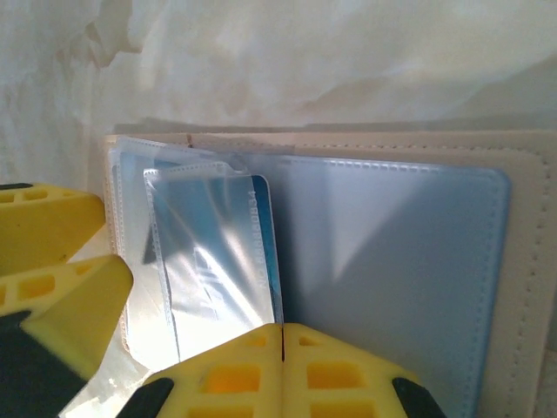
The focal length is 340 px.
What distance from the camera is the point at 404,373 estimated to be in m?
0.065

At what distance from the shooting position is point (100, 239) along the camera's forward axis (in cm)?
18.1

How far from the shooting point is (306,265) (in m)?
0.097

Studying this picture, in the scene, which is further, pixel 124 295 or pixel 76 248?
pixel 76 248

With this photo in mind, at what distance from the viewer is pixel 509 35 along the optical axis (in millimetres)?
62

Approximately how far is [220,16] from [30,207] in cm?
11.9

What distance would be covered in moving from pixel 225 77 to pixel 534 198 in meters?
0.087

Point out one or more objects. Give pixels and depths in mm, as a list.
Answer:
- bright blue credit card (263, 228): 95 mm

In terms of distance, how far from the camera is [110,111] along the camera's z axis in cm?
15.3

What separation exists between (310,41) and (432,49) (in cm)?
3.1

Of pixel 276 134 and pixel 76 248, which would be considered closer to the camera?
pixel 276 134

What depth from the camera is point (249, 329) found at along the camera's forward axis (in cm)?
10.8

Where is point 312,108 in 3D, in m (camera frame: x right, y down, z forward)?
(0.009, -0.027, 0.089)

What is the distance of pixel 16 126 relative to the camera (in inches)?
9.19

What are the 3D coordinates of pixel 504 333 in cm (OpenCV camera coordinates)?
(4.7, 2.5, 7.0)

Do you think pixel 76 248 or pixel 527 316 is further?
pixel 76 248

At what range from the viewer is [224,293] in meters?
0.111

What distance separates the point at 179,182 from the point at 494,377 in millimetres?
99
